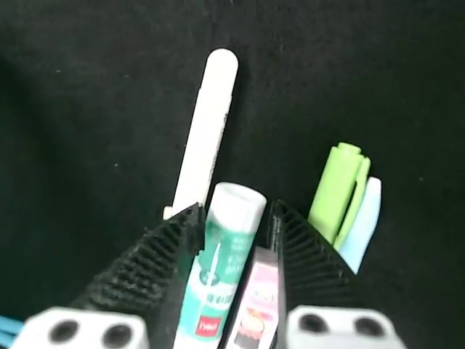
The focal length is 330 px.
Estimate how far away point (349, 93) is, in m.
0.124
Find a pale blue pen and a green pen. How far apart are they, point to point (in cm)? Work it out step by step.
Pale blue pen: pixel (352, 250), depth: about 13.1 cm
Green pen: pixel (346, 169), depth: about 12.1 cm
Difference in the image plane: about 3.3 cm
Depth difference = 13.1 - 12.1 = 1.0 cm
Straight-line distance = sqrt(difference in the image plane^2 + depth difference^2) = sqrt(3.3^2 + 1.0^2) = 3.4 cm
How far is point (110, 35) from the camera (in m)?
0.126
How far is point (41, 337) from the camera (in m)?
0.071
